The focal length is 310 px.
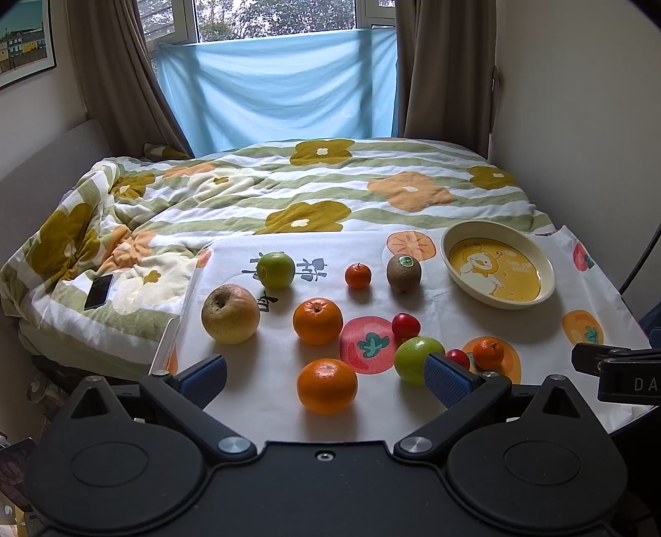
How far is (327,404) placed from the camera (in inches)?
10.97

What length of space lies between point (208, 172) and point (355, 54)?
39.33 inches

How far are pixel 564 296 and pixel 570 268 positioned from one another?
9.1 centimetres

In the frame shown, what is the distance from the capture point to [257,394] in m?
0.323

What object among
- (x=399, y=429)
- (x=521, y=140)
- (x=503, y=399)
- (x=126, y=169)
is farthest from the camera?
(x=126, y=169)

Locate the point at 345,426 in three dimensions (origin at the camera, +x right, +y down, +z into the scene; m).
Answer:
(0.021, 0.143, 0.294)

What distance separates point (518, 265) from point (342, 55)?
1.464 metres

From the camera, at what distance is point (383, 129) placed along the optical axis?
5.203ft

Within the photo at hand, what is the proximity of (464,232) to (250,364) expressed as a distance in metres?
0.399

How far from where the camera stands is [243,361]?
0.355 m

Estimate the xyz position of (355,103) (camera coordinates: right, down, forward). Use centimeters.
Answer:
(16.3, -100.7, 147.8)

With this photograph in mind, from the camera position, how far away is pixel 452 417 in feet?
0.234

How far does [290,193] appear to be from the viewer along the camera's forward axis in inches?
40.51

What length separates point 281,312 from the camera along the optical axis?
0.409 metres

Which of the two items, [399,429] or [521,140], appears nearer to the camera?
[399,429]

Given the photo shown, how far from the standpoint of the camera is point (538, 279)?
1.347 feet

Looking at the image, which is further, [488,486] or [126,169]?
[126,169]

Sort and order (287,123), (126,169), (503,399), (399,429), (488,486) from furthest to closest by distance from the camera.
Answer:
1. (287,123)
2. (126,169)
3. (399,429)
4. (503,399)
5. (488,486)

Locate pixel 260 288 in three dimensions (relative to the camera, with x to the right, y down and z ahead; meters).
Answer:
(-0.094, 0.002, 0.443)

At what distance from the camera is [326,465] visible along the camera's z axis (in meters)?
0.057

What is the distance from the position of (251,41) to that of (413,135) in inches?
39.67

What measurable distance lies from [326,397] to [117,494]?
0.827ft

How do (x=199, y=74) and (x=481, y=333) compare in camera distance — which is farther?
(x=199, y=74)
